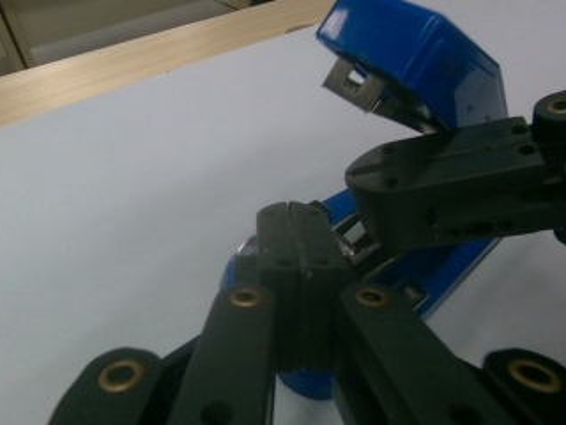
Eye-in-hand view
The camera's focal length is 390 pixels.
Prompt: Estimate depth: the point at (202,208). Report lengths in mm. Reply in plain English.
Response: The point at (202,208) has a depth from the camera of 163 millimeters.

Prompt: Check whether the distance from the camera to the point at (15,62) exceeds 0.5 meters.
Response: yes

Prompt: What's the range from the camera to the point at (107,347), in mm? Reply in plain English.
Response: The estimated depth of the point at (107,347) from the camera is 119 millimeters.

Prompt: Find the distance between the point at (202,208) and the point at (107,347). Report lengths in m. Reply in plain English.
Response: The estimated distance from the point at (107,347) to the point at (202,208) is 0.067 meters.

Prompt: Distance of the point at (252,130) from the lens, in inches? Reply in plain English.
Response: The point at (252,130) lies at roughly 8.0 inches from the camera.

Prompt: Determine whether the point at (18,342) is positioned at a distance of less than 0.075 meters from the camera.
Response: no

